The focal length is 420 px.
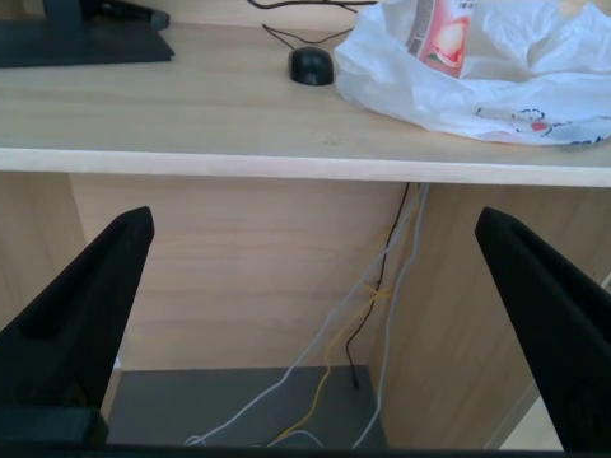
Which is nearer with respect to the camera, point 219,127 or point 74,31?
point 219,127

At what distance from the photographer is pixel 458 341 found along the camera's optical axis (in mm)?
780

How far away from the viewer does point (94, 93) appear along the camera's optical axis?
41.5 centimetres

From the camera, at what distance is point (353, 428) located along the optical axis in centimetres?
113.3

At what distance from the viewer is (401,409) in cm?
102.9

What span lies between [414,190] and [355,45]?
583mm

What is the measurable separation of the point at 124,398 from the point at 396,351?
760 millimetres

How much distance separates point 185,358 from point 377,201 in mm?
735

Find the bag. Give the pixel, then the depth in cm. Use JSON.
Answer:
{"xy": [505, 70], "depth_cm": 50.0}

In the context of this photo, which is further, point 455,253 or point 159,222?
point 159,222

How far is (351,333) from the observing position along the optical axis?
3.854ft

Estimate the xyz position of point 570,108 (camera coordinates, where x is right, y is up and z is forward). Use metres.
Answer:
(0.248, 0.113, 0.401)

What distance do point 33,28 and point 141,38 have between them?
141mm

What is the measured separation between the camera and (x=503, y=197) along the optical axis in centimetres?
65.9

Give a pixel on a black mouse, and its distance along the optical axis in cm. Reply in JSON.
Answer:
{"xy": [311, 66], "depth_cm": 49.4}

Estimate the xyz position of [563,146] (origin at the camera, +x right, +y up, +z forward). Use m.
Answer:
(0.245, 0.078, 0.406)

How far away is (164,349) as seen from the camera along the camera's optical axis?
1175 millimetres

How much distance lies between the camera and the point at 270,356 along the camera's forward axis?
1234 millimetres
